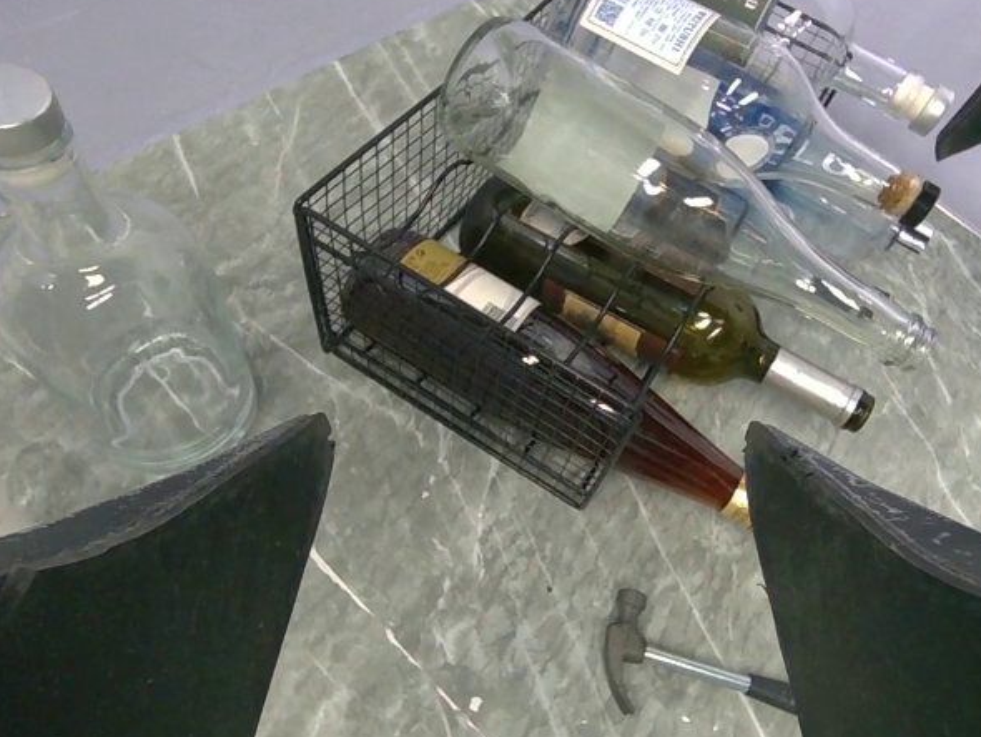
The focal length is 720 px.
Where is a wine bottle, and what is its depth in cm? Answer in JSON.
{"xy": [569, 276], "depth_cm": 46.7}
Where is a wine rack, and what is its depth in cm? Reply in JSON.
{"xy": [403, 185], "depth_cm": 55.9}
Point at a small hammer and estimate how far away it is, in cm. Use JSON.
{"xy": [627, 651], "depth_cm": 40.1}
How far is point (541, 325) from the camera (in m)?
0.43
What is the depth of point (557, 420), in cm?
42.5
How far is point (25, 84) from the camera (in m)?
0.24
